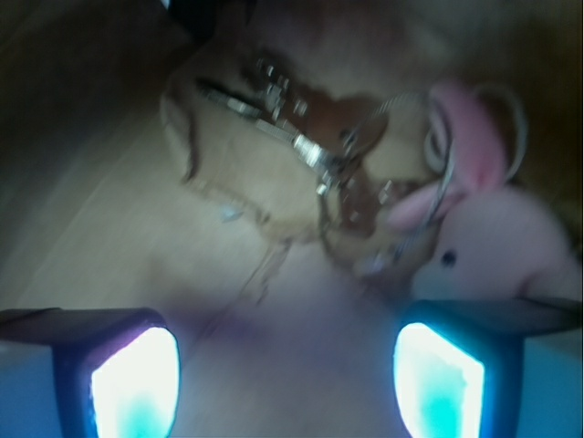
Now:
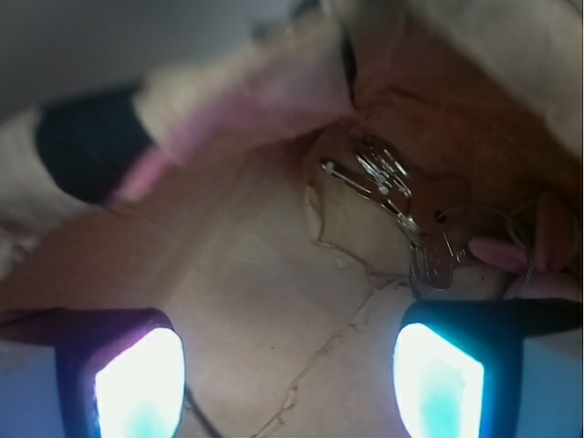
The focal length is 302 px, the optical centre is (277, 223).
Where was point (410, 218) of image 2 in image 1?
[313, 146]
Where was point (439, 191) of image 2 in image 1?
[350, 110]
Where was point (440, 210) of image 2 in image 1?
[352, 133]
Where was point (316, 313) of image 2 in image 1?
[195, 281]
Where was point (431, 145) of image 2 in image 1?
[335, 53]
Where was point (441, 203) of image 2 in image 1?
[353, 125]
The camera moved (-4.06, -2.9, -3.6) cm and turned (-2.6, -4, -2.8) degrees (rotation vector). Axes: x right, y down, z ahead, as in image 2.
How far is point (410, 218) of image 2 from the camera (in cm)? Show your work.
Match in image 1: (313, 146)
Lens distortion: small
Corrected for the turn = (313, 146) rotated by (2.6, 4, 2.8) degrees = (339, 133)
Parallax in y = 133 - 218 = -85 px
Pixels from centre = 133 - 223 = -90 px
Depth = (focal length * move down - pixels from centre * move ahead) / parallax = (302 * (-2.9) - (-90) * (-3.6)) / (-85) = (-875.8 - 324) / (-85) = -1199.8 / (-85) = 14.1 cm
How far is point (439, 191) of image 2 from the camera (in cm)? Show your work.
Match in image 1: (350, 110)
Lens distortion: small
Corrected for the turn = (350, 110) rotated by (2.6, 4, 2.8) degrees = (380, 96)
Parallax in y = 96 - 191 = -95 px
Pixels from centre = 96 - 223 = -127 px
Depth = (focal length * move down - pixels from centre * move ahead) / parallax = (302 * (-2.9) - (-127) * (-3.6)) / (-95) = (-875.8 - 457.2) / (-95) = -1333 / (-95) = 14.0 cm
